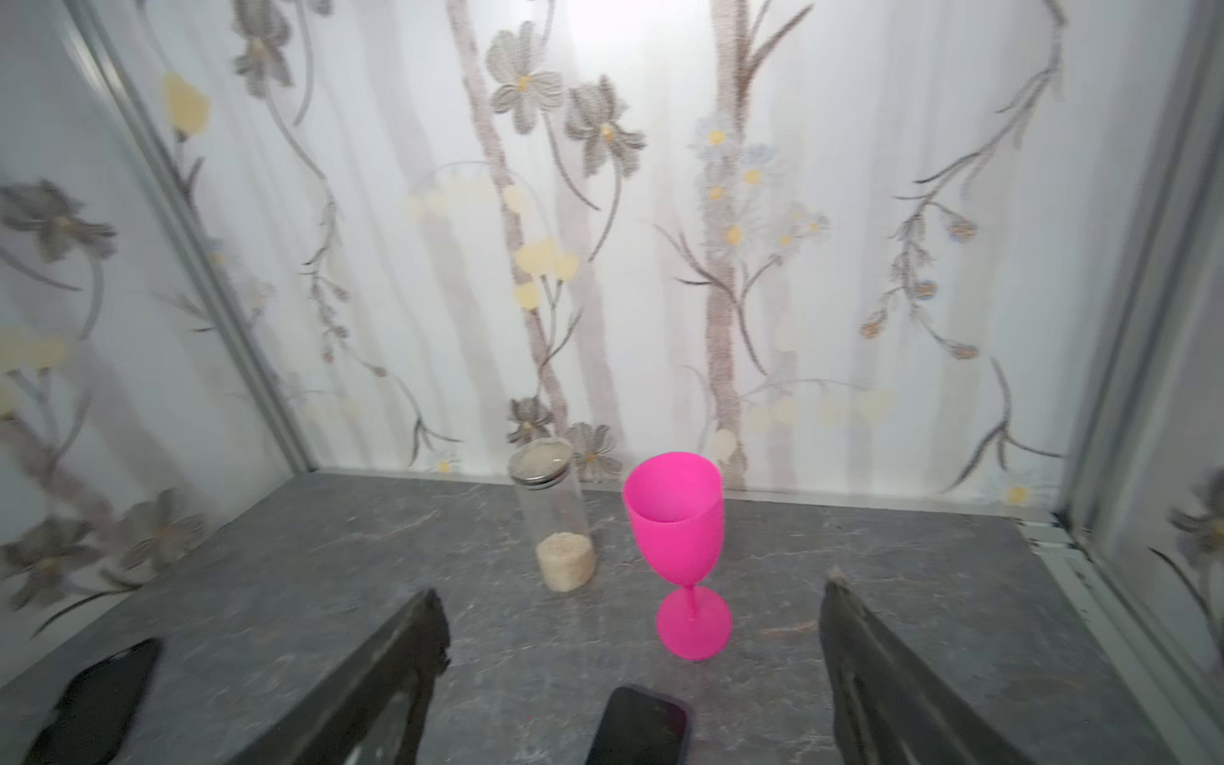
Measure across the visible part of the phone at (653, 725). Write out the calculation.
Physical size ≈ 7.3 cm
Edge pixels: (599, 725), (688, 725)
Size in the image = 688 − 599 = 89 px
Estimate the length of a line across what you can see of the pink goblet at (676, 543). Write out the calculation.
Physical size ≈ 18.5 cm
Edge pixels: (669, 453), (685, 658)
Size in the image = √((685 − 669)² + (658 − 453)²) = 206 px
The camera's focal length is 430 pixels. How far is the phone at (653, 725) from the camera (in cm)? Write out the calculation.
Depth = focal length × physical size / size in the image = 430 × 7.3 / 89 = 35.3 cm
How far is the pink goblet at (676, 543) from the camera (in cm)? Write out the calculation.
Depth = focal length × physical size / size in the image = 430 × 18.5 / 206 = 38.6 cm
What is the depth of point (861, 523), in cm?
51.2
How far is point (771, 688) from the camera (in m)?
0.37
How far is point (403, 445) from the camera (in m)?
0.78
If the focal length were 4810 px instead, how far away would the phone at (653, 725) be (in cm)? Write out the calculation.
Depth = focal length × physical size / size in the image = 4810 × 7.3 / 89 = 394.5 cm
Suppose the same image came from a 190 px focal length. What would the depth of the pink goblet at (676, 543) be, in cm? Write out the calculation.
Depth = focal length × physical size / size in the image = 190 × 18.5 / 206 = 17.1 cm
